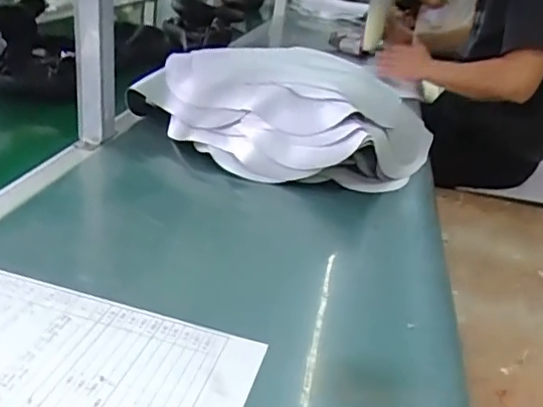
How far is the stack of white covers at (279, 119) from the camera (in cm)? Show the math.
Edges: (127, 102), (429, 131)
Actual size: about 47.9 cm
Apparent size = sqrt((429 - 127)^2 + (131 - 102)^2) = 303 px
Focal length: about 580 px
Distance from the camera = focal length * actual size / apparent size = 580 * 47.9 / 303 = 91.7 cm
